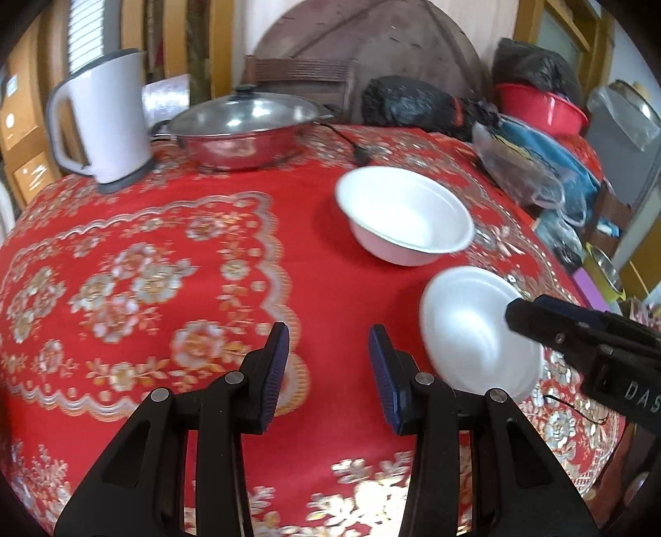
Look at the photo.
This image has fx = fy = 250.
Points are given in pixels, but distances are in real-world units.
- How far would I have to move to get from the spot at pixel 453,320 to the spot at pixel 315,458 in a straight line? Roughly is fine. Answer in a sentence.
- Measured in 3D, the distance from the spot at pixel 453,320 to the spot at pixel 315,458 is 170 millimetres.
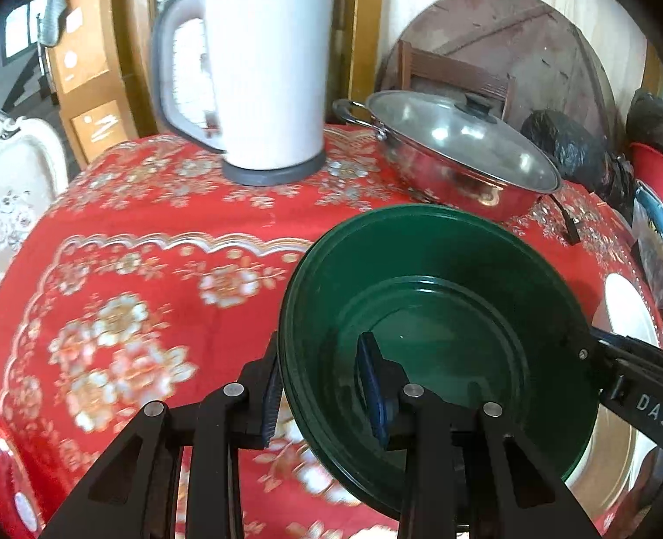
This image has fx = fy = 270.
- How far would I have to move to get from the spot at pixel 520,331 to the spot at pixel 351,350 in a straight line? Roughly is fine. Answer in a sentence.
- Measured in 3D, the distance from the spot at pixel 520,331 to the spot at pixel 351,350 is 123 millimetres.
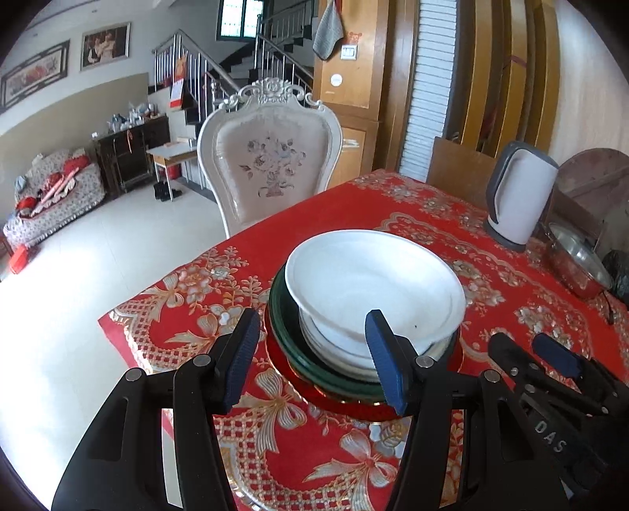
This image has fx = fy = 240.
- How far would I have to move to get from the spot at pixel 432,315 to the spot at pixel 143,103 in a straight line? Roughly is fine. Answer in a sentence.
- Measured in 3D, the distance from the spot at pixel 432,315 to the spot at pixel 143,103 is 4169 millimetres.
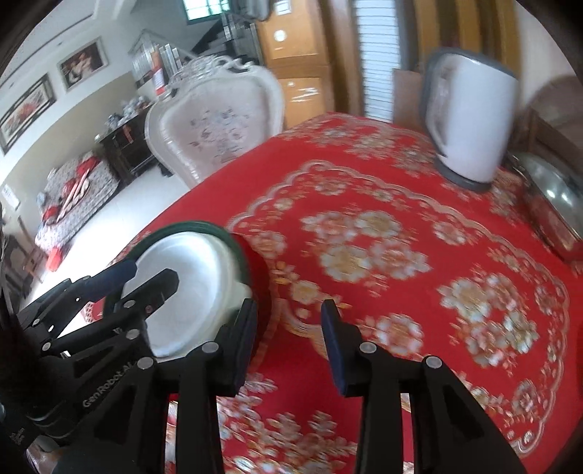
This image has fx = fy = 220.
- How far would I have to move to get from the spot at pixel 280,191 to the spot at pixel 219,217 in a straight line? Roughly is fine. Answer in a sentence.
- Measured in 3D, the distance from the spot at pixel 280,191 to the spot at pixel 219,217 is 108 millimetres.
